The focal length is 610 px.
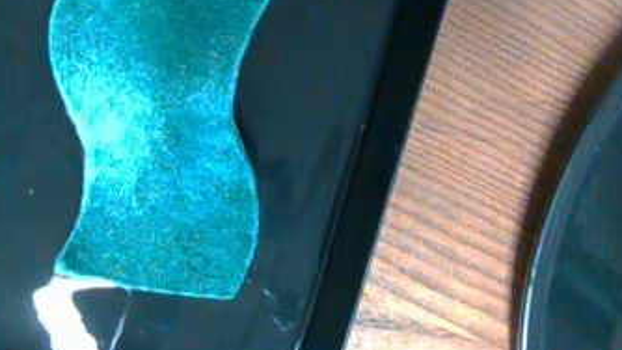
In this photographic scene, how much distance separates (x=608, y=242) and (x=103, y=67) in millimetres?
227

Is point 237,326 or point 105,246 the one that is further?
point 237,326

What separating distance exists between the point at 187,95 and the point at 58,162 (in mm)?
60

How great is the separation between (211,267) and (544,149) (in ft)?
0.511

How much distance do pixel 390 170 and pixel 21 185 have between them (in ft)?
0.455

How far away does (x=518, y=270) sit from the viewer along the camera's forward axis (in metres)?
0.274

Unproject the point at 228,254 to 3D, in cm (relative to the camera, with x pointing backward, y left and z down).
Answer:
(-21.9, 3.0, 2.9)

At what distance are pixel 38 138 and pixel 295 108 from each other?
0.098 m

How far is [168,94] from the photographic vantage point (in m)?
0.212

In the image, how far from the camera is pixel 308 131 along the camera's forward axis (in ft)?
0.806

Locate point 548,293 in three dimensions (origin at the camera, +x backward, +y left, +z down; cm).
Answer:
(-26.9, -10.7, 5.3)

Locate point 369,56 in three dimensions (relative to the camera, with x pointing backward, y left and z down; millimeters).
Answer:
(-247, -23, -47)

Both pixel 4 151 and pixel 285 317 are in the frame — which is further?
pixel 285 317

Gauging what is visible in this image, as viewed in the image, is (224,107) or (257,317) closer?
(224,107)

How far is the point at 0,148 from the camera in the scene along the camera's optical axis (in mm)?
226

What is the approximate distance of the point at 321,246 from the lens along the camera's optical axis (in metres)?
0.252

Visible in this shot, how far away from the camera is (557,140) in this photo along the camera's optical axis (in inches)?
10.65

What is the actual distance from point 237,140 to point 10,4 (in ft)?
0.310

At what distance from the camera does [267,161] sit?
24.4 centimetres

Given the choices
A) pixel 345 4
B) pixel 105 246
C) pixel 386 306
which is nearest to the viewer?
pixel 105 246

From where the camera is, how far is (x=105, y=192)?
21.1 centimetres

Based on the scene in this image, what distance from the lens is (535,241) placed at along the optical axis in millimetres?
255

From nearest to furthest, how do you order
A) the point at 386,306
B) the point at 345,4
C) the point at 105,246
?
the point at 105,246 → the point at 345,4 → the point at 386,306
